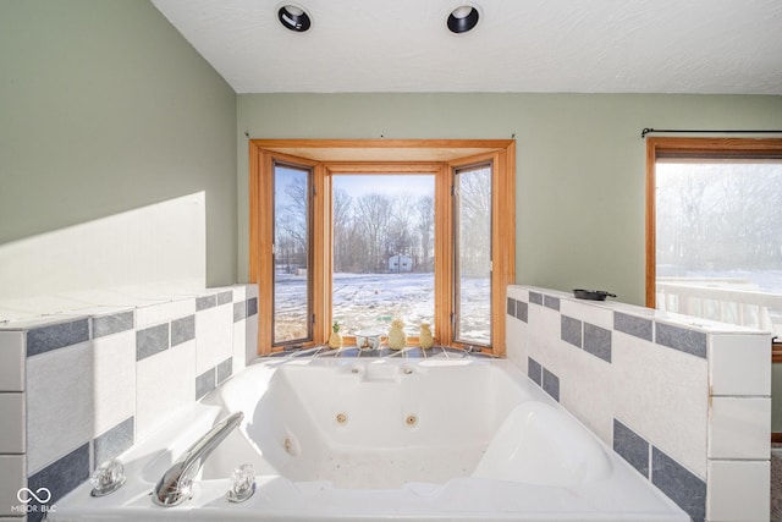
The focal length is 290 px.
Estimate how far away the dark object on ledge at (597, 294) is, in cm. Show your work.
Endpoints: (572, 292), (617, 296)
True span ≈ 17.1 cm
Apparent span = √((617 - 572)² + (296 - 292)²) = 45 px
Distance from the camera = focal length · true span / apparent span = 290 · 17.1 / 45 = 110.2 cm
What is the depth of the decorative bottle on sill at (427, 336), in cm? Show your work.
Endpoints: (426, 322), (426, 349)
True span ≈ 16.4 cm
Apparent span = 349 - 322 = 27 px
Distance from the camera = focal length · true span / apparent span = 290 · 16.4 / 27 = 176.1 cm
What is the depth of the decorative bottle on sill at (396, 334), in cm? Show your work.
Endpoints: (395, 318), (397, 350)
True span ≈ 19.4 cm
Apparent span = √((397 - 395)² + (350 - 318)²) = 32 px
Distance from the camera = focal length · true span / apparent span = 290 · 19.4 / 32 = 175.8 cm
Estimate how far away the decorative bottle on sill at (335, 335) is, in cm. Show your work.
Endpoints: (337, 322), (331, 348)
True span ≈ 17.0 cm
Apparent span = √((337 - 331)² + (348 - 322)²) = 27 px
Distance from the camera = focal length · true span / apparent span = 290 · 17.0 / 27 = 182.6 cm
